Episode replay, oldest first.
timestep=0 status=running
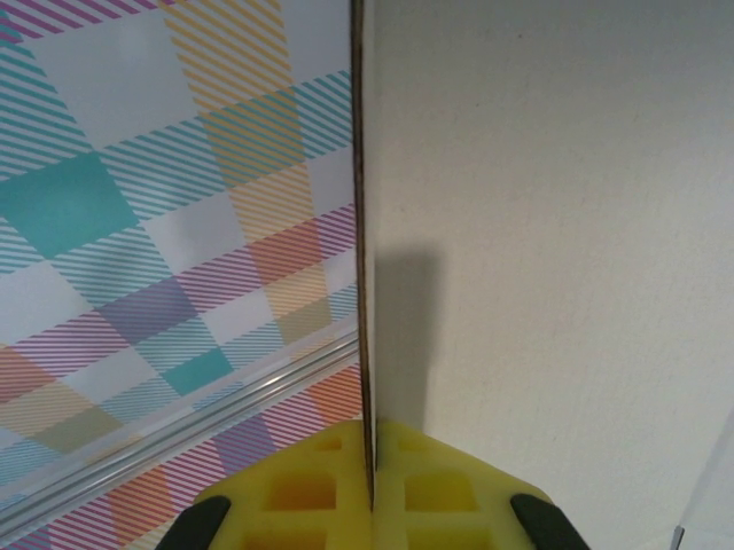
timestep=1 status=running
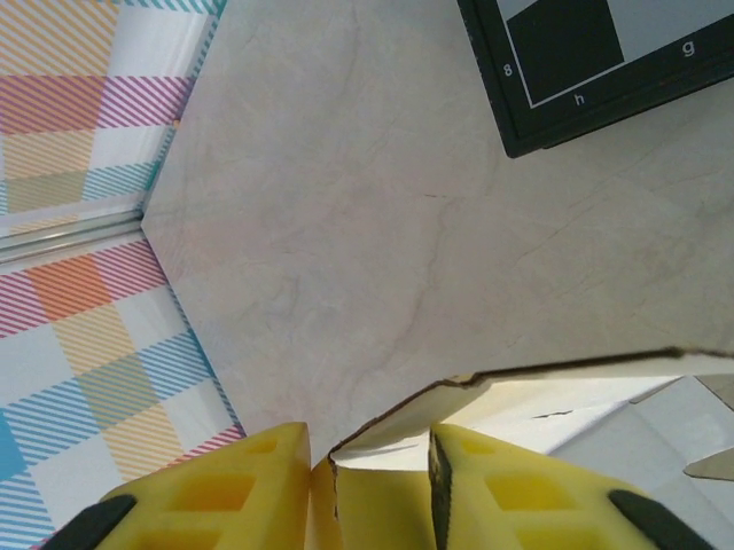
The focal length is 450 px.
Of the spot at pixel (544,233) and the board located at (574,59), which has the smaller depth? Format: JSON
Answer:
{"estimate": "board located at (574,59)"}
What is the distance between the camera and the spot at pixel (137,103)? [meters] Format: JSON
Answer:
{"estimate_m": 0.496}
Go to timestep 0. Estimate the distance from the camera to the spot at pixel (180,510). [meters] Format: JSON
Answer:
{"estimate_m": 0.688}
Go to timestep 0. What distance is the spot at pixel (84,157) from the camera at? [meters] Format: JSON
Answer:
{"estimate_m": 0.362}
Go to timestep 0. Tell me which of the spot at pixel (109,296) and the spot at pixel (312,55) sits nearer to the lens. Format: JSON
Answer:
{"estimate": "spot at pixel (312,55)"}
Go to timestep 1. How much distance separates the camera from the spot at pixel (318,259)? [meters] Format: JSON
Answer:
{"estimate_m": 0.423}
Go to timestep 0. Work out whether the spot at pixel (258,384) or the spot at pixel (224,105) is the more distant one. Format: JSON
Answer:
{"estimate": "spot at pixel (258,384)"}
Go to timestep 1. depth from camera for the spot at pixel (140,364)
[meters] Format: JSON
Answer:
{"estimate_m": 0.694}
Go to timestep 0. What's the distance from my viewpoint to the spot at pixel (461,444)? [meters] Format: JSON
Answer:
{"estimate_m": 0.105}
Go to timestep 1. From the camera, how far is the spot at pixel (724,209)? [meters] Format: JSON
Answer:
{"estimate_m": 0.202}
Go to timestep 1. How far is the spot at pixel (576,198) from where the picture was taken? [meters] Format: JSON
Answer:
{"estimate_m": 0.246}
